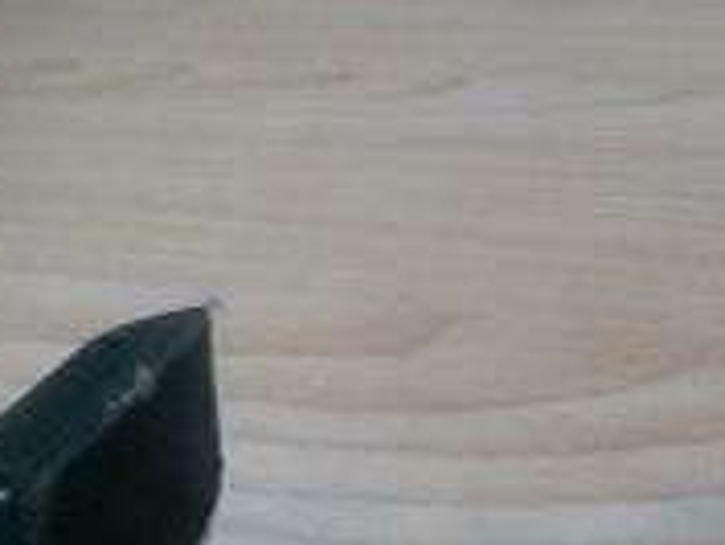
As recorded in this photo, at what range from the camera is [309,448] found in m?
0.160

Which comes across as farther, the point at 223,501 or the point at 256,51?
the point at 256,51

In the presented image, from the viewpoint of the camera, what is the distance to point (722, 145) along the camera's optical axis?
0.724ft

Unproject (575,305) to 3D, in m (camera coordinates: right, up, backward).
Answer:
(0.044, -0.007, -0.181)

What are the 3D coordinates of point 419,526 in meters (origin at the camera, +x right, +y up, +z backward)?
(0.010, -0.042, -0.144)

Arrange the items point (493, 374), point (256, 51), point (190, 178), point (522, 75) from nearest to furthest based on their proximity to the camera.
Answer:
1. point (493, 374)
2. point (190, 178)
3. point (522, 75)
4. point (256, 51)

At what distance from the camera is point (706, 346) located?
0.551 feet

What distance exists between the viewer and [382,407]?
16.5 cm

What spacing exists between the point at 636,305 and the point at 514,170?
0.184ft

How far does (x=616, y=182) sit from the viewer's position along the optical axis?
8.38 inches

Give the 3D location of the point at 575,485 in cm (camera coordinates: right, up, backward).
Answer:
(3.6, -3.6, -14.7)

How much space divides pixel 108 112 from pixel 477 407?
0.151m

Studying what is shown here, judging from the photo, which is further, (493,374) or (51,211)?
(51,211)

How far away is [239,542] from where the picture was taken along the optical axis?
0.146 meters

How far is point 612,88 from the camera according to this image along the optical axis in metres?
0.247

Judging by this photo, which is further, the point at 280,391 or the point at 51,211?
the point at 51,211

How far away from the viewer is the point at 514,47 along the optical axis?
27.2cm

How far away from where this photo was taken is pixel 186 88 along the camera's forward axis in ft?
0.882

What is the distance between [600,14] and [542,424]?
173 millimetres

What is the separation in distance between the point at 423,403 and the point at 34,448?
10.1 centimetres

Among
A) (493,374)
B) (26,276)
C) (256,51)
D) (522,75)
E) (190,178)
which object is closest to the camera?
(493,374)

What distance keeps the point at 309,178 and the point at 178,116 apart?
5.0 cm
